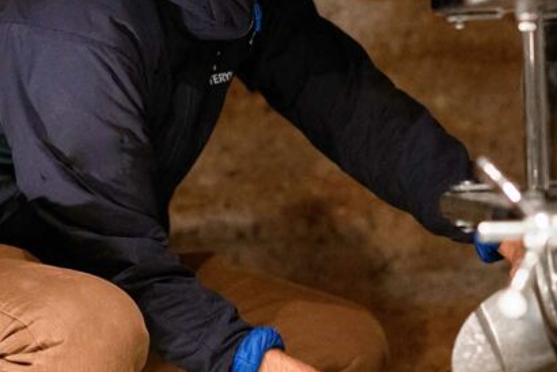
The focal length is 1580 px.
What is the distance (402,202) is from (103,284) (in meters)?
0.39

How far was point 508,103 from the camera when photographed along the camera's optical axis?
2.13 meters

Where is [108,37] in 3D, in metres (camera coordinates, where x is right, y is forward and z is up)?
(-0.16, 1.52, 0.14)

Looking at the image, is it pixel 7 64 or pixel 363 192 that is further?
pixel 363 192

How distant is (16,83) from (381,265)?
2.43 feet

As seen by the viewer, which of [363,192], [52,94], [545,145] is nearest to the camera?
[545,145]

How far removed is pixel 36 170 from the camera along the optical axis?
1.49 meters

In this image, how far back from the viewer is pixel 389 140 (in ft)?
5.84

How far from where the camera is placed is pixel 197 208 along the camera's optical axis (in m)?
2.07

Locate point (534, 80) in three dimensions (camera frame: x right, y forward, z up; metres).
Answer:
(0.20, 1.25, 0.08)

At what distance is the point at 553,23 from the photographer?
4.09 ft

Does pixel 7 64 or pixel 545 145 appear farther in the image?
pixel 7 64

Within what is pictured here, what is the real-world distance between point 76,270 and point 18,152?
0.15 m

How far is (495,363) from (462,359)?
3 cm

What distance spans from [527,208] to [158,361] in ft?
2.34

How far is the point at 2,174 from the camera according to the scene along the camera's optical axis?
5.46 ft

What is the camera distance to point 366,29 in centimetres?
209

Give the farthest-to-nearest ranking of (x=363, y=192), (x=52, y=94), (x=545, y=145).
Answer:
1. (x=363, y=192)
2. (x=52, y=94)
3. (x=545, y=145)

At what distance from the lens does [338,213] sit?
211 centimetres

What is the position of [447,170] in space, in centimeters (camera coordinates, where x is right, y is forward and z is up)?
(19, 173, 2)

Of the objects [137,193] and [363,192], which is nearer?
[137,193]

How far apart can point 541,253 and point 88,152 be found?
47 cm

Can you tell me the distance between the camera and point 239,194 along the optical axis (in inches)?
81.7
